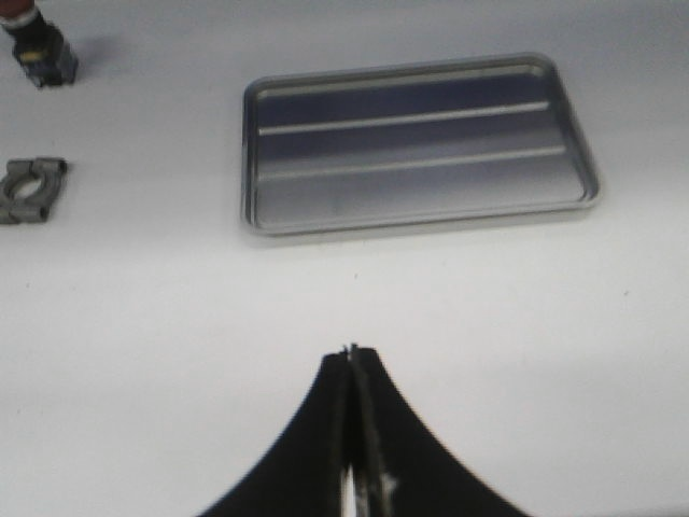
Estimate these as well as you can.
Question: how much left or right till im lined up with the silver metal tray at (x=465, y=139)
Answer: Right 8.3 cm.

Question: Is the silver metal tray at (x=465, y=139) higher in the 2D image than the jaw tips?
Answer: Yes.

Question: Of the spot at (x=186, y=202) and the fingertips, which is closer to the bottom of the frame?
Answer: The fingertips.

